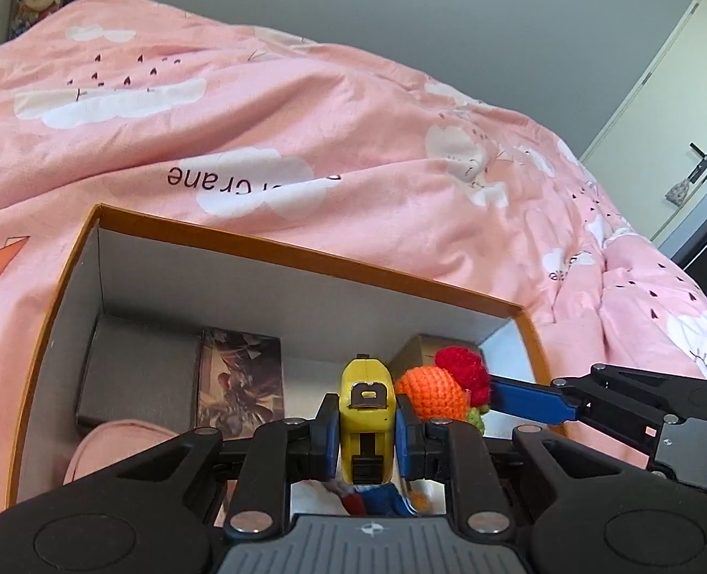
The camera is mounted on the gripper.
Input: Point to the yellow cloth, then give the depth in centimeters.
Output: I don't see the yellow cloth anywhere in the frame.
Input: Give a pixel on an orange-rimmed cardboard box, and its distance along the optical axis in centimeters.
Output: (283, 258), 22.2 cm
